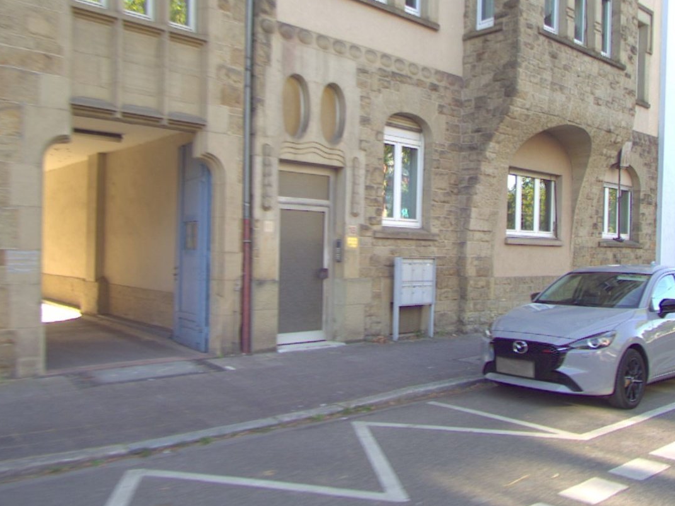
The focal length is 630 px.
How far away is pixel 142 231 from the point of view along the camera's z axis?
11.0m

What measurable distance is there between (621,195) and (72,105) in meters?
13.3

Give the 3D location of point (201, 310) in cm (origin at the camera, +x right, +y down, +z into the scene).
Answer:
(-191, 78, 877)

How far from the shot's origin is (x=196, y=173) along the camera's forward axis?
8.97 metres

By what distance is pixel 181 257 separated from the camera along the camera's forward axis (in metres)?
9.38

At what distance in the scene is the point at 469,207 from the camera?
452 inches

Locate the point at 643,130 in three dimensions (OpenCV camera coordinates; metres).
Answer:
(7.90, -3.05, 16.31)

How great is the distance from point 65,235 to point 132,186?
3.95 m

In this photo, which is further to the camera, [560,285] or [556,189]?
[556,189]

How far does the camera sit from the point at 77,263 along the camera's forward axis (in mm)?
13666

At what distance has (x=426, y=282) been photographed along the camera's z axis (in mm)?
10687

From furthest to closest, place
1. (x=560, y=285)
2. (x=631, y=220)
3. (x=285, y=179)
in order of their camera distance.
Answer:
(x=631, y=220)
(x=285, y=179)
(x=560, y=285)

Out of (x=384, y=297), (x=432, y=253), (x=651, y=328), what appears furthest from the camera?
(x=432, y=253)

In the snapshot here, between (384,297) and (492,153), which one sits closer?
(384,297)

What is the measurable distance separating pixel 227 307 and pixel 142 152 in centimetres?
393

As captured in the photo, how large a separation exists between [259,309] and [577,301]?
4.15 metres

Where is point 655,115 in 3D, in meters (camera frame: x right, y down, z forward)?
(8.50, -3.56, 16.89)

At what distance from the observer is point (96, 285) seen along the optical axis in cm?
1213

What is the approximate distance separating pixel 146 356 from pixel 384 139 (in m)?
5.23

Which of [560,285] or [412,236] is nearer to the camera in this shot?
[560,285]

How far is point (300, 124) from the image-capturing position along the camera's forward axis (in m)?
9.41

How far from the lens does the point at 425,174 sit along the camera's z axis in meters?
11.3

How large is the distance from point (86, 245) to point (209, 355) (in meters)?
5.82
